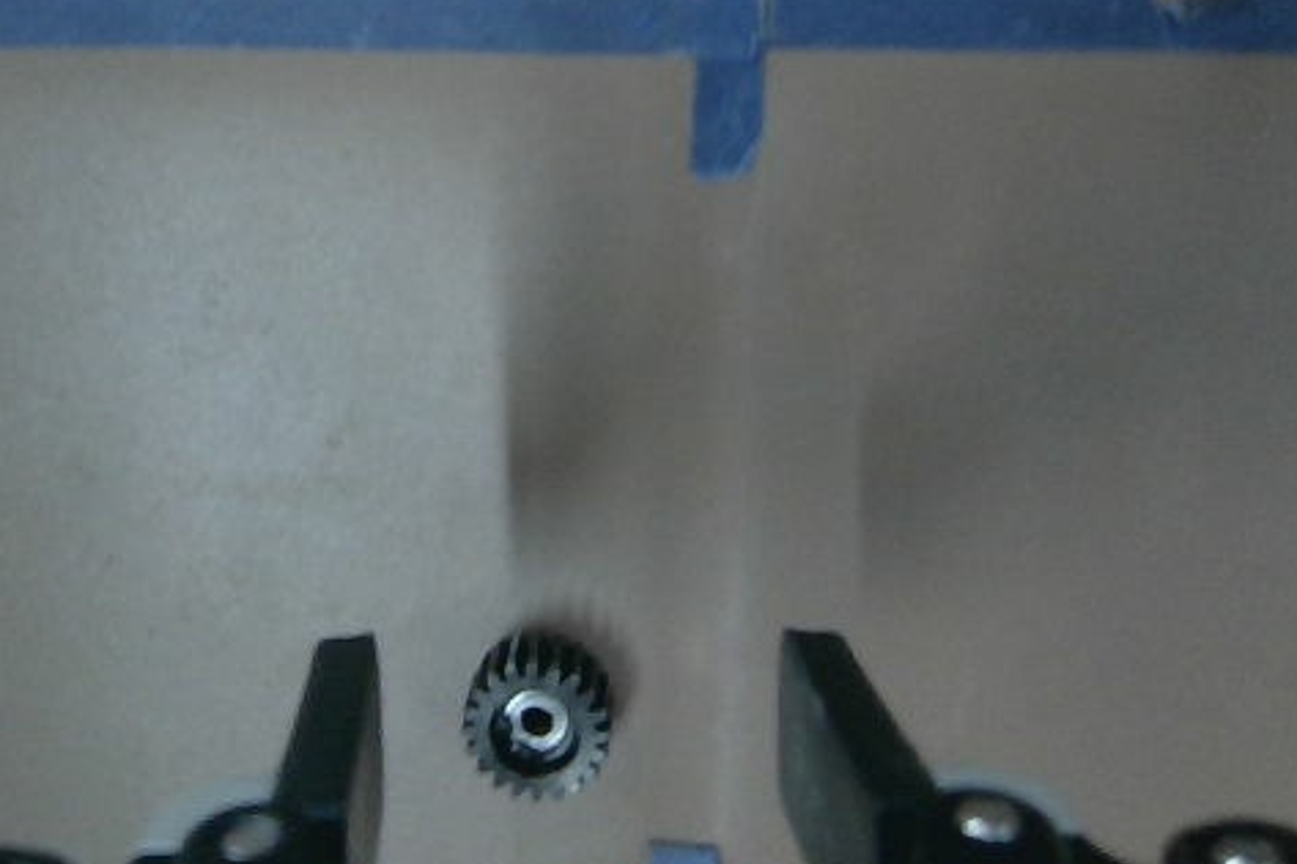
width across the bearing gear (mm) ... 21
the bearing gear camera depth (mm) ... 187
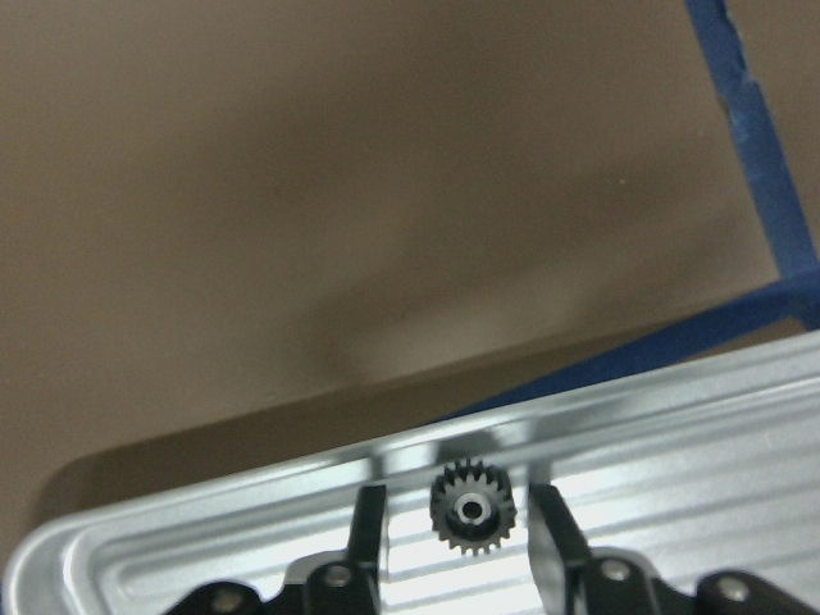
width across the small black bearing gear (mm) ... 20
the small black bearing gear camera depth (mm) ... 146
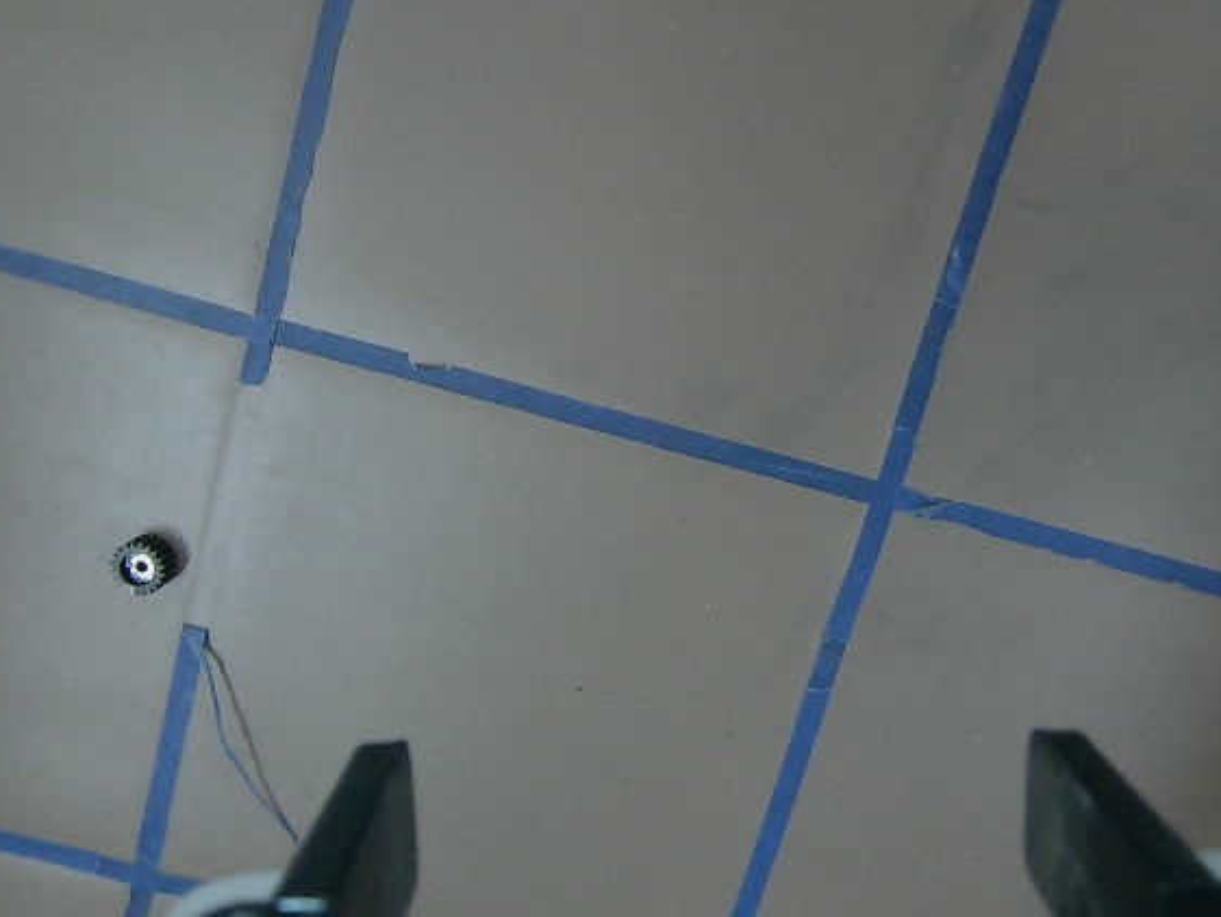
the small black bearing gear camera depth (mm) ... 387
